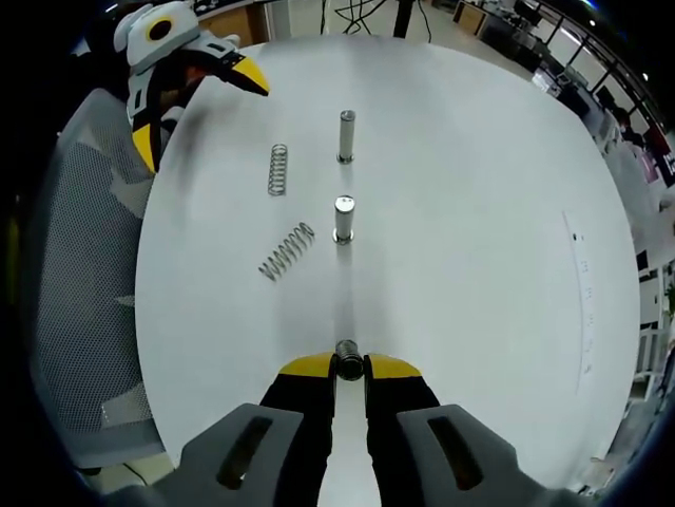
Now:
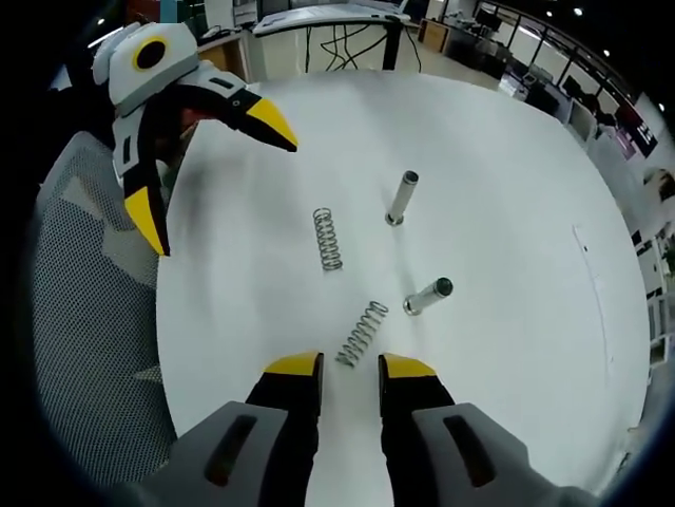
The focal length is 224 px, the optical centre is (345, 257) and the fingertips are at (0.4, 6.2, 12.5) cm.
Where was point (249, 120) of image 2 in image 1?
[234, 74]
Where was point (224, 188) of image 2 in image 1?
[218, 128]
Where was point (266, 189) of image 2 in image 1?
[247, 128]
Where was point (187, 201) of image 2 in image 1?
[186, 137]
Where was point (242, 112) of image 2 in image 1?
[229, 68]
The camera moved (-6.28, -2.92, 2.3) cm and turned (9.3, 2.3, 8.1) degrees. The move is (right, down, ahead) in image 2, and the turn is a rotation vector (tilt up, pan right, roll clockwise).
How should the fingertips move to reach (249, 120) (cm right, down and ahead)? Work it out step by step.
Match in image 1: (234, 74)
Lens distortion: too large to triangulate
Depth ≈ 13.8 cm
Right of the camera ≈ -7.4 cm
Down from the camera ≈ -10.6 cm
Offset = (right, down, depth) - fingertips = (-7.4, -10.6, 13.8) - (0.4, 6.2, 12.5) = (-7.8, -16.8, 1.3) cm
Would closing now pinch that exact spot? no
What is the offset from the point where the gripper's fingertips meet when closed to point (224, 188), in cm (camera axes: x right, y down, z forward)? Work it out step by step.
Match in image 1: (218, 128)
Lens distortion: too large to triangulate
Depth ≈ 21.0 cm
Right of the camera ≈ -13.2 cm
Down from the camera ≈ -7.5 cm
Offset = (right, down, depth) - fingertips = (-13.2, -7.5, 21.0) - (0.4, 6.2, 12.5) = (-13.6, -13.7, 8.5) cm
Would closing now pinch that exact spot? no
